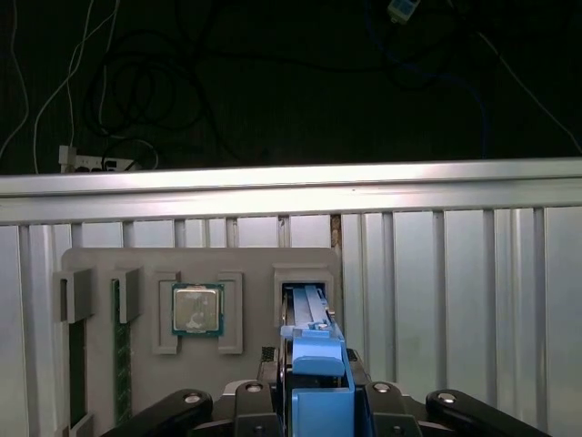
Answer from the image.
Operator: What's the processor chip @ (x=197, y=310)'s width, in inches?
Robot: Side to side, the width of the processor chip @ (x=197, y=310) is about 1.5 in.
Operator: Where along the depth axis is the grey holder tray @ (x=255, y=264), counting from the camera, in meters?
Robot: The range from the camera to the grey holder tray @ (x=255, y=264) is 0.269 m.
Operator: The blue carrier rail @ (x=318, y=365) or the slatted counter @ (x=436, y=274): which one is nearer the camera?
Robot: Of the blue carrier rail @ (x=318, y=365) and the slatted counter @ (x=436, y=274), the one in front from the camera's view is the blue carrier rail.
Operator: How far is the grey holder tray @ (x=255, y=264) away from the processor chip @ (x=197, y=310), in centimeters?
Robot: Between the grey holder tray @ (x=255, y=264) and the processor chip @ (x=197, y=310), the distance is 5.3 cm.
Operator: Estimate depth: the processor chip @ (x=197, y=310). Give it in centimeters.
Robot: Relative to the camera, the processor chip @ (x=197, y=310) sits at a depth of 25.6 cm.
